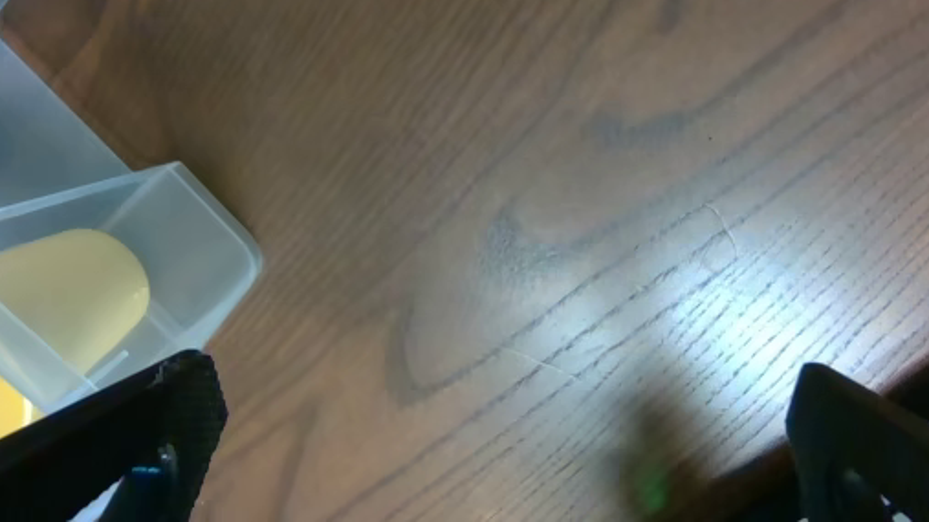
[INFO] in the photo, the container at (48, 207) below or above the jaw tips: above
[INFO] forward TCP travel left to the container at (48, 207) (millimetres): 191
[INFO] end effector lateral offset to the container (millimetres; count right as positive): -226
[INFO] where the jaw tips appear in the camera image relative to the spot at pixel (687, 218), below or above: below
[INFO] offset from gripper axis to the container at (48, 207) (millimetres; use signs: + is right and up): -226, -60
